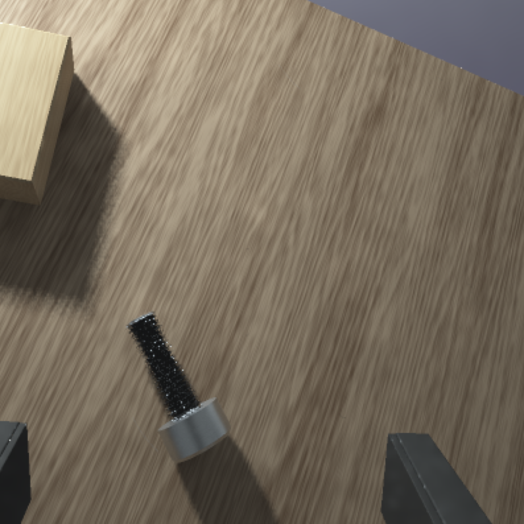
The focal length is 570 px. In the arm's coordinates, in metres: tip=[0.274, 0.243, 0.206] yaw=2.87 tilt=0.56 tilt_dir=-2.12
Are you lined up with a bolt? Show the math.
Bolt: pixel (188, 413)
Where the gripper would land: (137, 417)
Error right in the image ≈ 0.026 m
Error up in the image ≈ 0.003 m
Image right, in the arm's axes = (cos(yaw), sin(yaw)) = (cos(2.87), sin(2.87)) = (-0.963, 0.268)
Image up, in the arm's axes = (-sin(yaw), cos(yaw)) = (-0.268, -0.963)
Move = error right × image right + error up × image up = 0.026 × (-0.963, 0.268) + 0.003 × (-0.268, -0.963) = (-0.026, 0.004) m
Target = tip + move = (0.274, 0.243) + (-0.026, 0.004) = (0.248, 0.247) m
Length of the move = √((-0.026)² + 0.004²) = 0.026 m
Lined up (within 0.02 m)? 0.026 ≥ 0.02, so no
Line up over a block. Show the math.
Block: pixel (4, 112)
Where the gripper would land: (137, 417)
Error right in the image ≈ -0.091 m
Error up in the image ≈ 0.171 m
Image right, in the arm's axes = (cos(yaw), sin(yaw)) = (cos(2.87), sin(2.87)) = (-0.963, 0.268)
Image up, in the arm's axes = (-sin(yaw), cos(yaw)) = (-0.268, -0.963)
Move = error right × image right + error up × image up = -0.091 × (-0.963, 0.268) + 0.171 × (-0.268, -0.963) = (0.042, -0.189) m
Target = tip + move = (0.274, 0.243) + (0.042, -0.189) = (0.316, 0.054) m
Length of the move = √(0.042² + (-0.189)²) = 0.194 m
Lined up before the move (within 0.02 m)? 0.194 ≥ 0.02, so no
